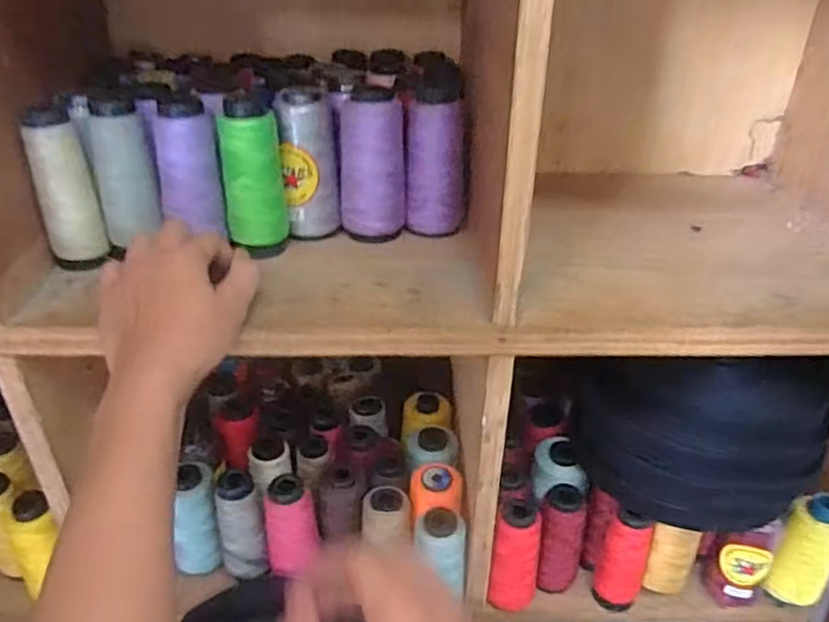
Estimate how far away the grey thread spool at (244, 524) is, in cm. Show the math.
Edge pixels: (233, 469), (246, 580)
Actual size ≈ 10.3 cm
Size in the image = √((246 - 233)² + (580 - 469)²) = 112 px
Focal length ≈ 660 px
Distance = focal length · actual size / size in the image = 660 · 10.3 / 112 = 60.7 cm
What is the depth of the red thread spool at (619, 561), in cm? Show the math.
Edge pixels: (634, 516), (609, 610)
Actual size ≈ 8.8 cm
Size in the image = √((634 - 609)² + (610 - 516)²) = 97 px
Distance = focal length · actual size / size in the image = 660 · 8.8 / 97 = 59.9 cm
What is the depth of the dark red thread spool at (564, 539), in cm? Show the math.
Edge pixels: (565, 484), (559, 594)
Actual size ≈ 10.2 cm
Size in the image = √((565 - 559)² + (594 - 484)²) = 110 px
Distance = focal length · actual size / size in the image = 660 · 10.2 / 110 = 61.2 cm
